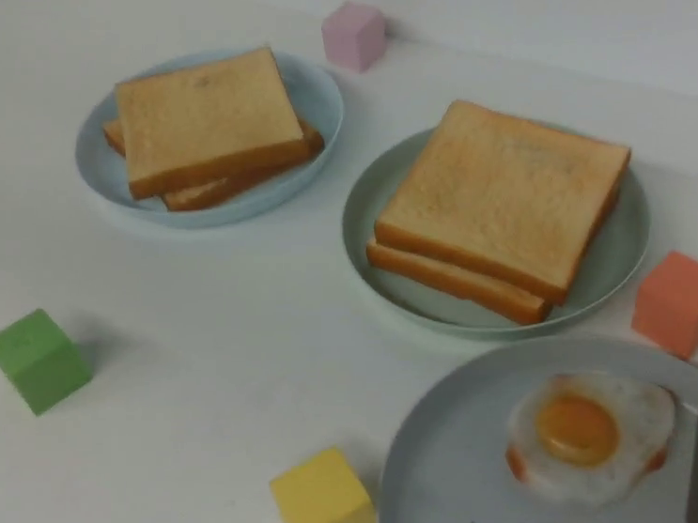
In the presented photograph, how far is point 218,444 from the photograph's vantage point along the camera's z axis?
0.444 meters

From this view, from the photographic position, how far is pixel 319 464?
1.265 feet

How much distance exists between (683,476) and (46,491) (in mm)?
311

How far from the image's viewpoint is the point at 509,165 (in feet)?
1.648

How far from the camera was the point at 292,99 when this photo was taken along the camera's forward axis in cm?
65.2

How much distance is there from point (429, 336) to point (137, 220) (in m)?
0.223

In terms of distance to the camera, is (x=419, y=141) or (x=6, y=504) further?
(x=419, y=141)

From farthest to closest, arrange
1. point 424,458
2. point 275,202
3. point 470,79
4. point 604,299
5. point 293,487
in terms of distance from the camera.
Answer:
point 470,79 → point 275,202 → point 604,299 → point 424,458 → point 293,487

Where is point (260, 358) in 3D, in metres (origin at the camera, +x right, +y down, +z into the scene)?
(-0.049, 0.054, 0.481)

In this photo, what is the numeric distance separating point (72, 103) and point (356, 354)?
1.161 feet

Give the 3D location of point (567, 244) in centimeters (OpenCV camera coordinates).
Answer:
(12.0, -0.9, 46.0)

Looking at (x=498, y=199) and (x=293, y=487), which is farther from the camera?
(x=498, y=199)

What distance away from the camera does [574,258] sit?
0.454 metres

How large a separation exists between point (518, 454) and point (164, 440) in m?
0.182

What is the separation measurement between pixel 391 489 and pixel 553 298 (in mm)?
135

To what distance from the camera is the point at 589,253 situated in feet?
1.653

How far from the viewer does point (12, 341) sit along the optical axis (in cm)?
46.7

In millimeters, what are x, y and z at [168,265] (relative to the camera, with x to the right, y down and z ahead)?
(-113, 2, 546)

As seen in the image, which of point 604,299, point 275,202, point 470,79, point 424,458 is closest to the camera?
point 424,458

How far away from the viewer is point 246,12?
76.0cm

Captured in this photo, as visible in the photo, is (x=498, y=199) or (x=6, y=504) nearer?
(x=6, y=504)

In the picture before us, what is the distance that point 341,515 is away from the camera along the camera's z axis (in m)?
0.368

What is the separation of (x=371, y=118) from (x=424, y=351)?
226mm
